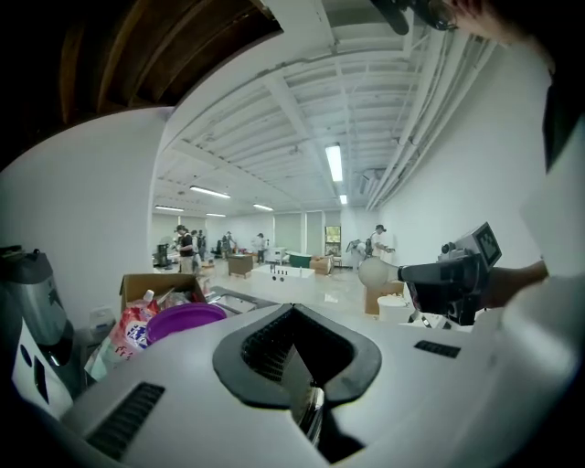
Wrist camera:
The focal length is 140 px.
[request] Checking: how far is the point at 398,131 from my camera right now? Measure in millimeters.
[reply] about 1205 mm
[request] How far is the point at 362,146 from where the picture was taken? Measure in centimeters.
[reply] about 184.1 cm
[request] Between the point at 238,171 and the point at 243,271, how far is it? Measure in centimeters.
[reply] about 295.8 cm
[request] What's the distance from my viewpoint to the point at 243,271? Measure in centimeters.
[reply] about 423.2 cm
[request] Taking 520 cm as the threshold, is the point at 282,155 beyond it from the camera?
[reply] no
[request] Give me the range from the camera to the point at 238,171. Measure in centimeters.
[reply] about 268.7 cm
